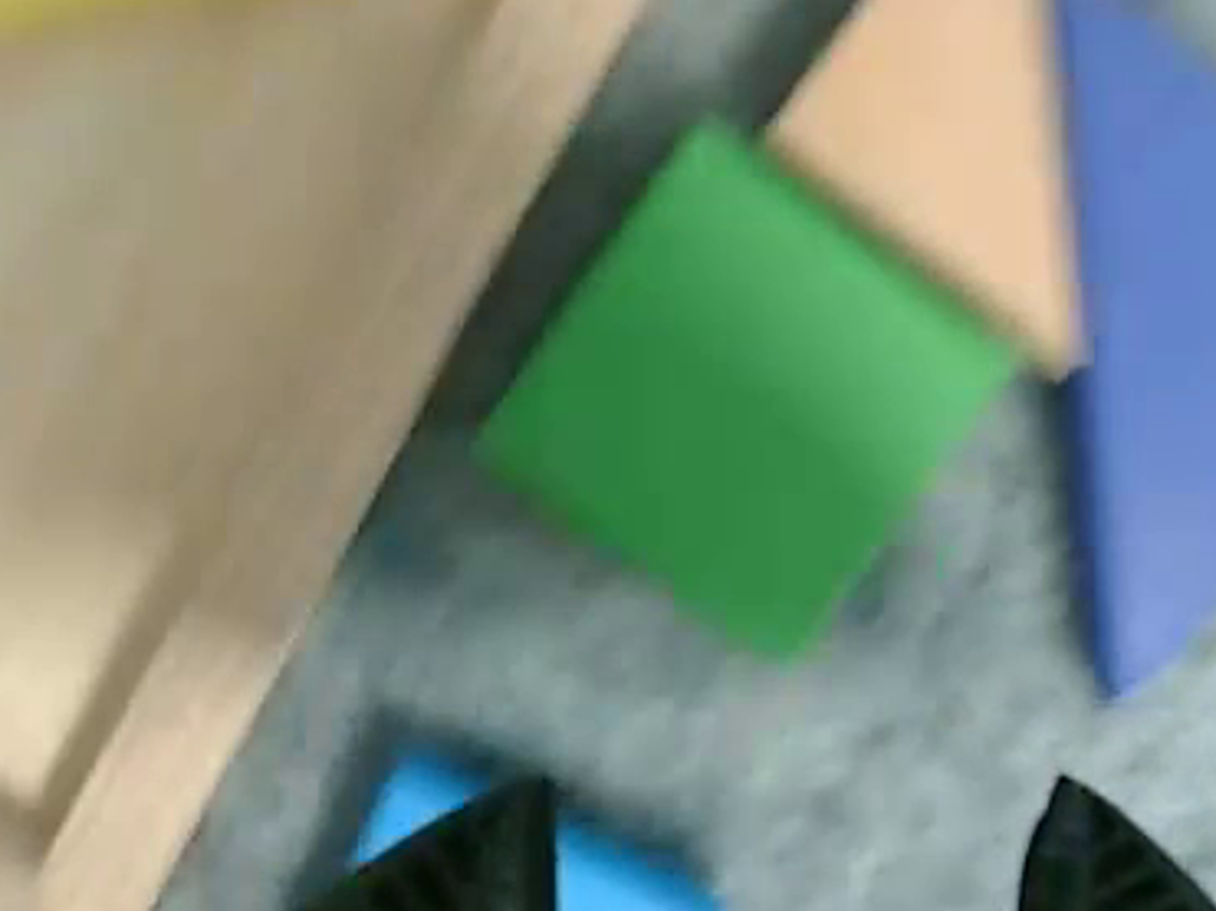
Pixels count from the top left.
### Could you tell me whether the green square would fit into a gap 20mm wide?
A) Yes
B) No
B

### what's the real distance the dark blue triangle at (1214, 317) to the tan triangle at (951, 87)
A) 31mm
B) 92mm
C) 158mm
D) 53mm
A

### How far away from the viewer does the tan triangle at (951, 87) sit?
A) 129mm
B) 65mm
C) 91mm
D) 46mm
A

